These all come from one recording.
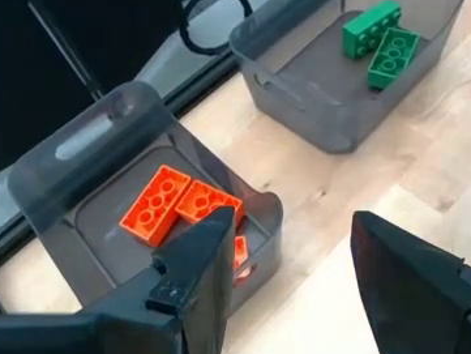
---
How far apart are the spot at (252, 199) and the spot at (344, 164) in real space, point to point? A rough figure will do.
103 mm.
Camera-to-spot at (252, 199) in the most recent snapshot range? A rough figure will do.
320 mm.
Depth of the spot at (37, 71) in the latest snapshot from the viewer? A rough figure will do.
1337 mm.
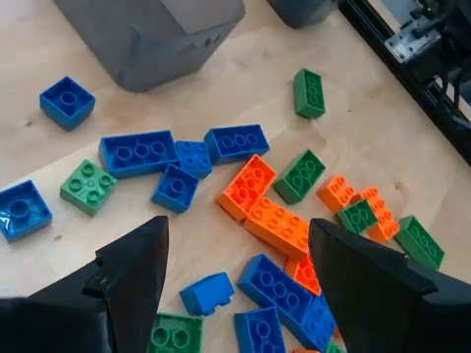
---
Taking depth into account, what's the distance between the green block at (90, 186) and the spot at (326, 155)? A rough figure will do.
301 mm.
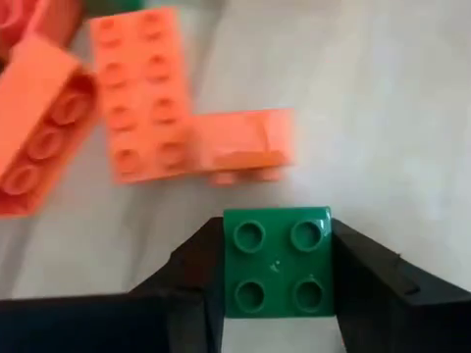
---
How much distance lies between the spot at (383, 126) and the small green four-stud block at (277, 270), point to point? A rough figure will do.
80 mm.
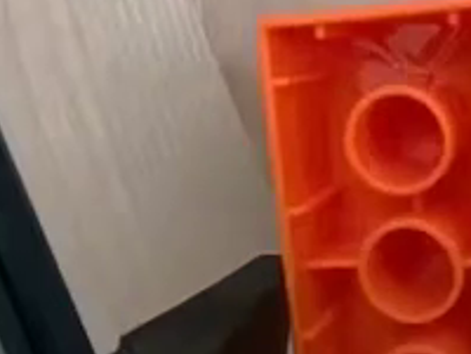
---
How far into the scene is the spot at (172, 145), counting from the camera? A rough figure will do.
116 mm.
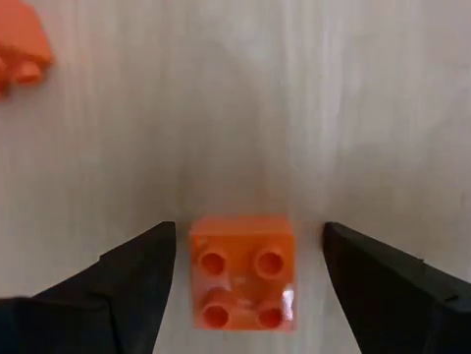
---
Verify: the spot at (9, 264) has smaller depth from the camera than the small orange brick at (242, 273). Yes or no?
No.
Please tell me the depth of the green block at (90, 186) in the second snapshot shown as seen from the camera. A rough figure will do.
244 mm.
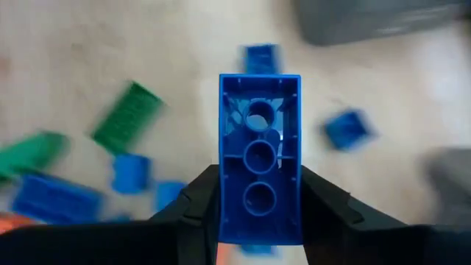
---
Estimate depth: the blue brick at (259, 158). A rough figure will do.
88 mm.
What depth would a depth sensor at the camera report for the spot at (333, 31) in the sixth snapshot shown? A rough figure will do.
243 mm.
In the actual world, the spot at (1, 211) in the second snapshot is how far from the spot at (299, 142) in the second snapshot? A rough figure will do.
329 mm.
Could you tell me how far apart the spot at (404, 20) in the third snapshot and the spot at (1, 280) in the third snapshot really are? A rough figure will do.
202 mm.
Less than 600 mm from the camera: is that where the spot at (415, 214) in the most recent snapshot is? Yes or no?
Yes.
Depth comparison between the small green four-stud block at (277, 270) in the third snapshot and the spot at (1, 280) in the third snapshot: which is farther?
The spot at (1, 280) in the third snapshot.
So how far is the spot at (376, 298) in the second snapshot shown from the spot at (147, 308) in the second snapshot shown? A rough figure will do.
57 mm.
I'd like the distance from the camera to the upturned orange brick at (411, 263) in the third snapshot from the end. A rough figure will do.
96 mm.
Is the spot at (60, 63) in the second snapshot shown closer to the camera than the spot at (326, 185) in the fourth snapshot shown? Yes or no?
No.
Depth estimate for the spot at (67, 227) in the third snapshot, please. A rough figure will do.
134 mm.
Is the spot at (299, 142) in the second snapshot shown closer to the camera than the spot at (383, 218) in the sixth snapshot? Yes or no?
No.
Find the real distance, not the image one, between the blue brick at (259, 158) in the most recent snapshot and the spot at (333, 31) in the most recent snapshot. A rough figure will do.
213 mm.
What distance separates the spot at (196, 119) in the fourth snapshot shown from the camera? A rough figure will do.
113 mm.
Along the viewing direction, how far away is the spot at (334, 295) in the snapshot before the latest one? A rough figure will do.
107 mm.
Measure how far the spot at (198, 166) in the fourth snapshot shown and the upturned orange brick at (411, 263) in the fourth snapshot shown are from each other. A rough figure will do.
35 mm.
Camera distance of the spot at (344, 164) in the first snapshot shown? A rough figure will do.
373 mm.
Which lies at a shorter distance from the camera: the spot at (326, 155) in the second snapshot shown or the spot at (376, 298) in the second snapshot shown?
The spot at (376, 298) in the second snapshot shown.
